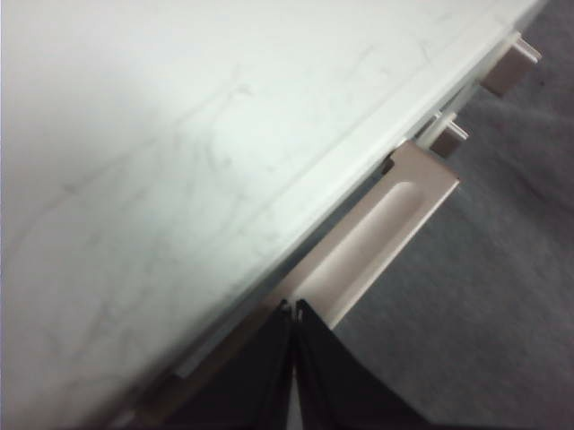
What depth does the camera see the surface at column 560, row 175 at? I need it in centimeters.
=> approximately 39.9 cm
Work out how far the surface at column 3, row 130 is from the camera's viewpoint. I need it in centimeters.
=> approximately 12.7 cm
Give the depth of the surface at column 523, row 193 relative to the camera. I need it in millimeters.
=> approximately 387 mm
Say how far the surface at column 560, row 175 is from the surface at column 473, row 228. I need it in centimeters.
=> approximately 11.7 cm
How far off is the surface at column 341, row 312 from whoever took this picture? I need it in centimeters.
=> approximately 12.9 cm
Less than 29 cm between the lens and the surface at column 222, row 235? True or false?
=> true
